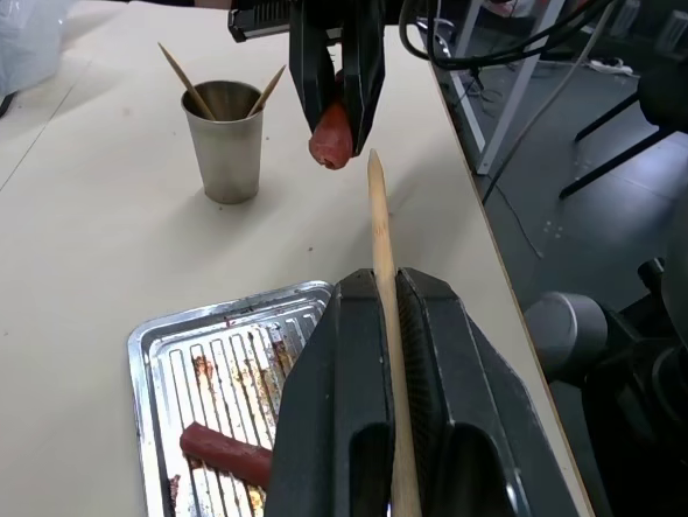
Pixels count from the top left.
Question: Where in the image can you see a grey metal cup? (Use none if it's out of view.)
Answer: column 226, row 146

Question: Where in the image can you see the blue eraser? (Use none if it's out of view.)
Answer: none

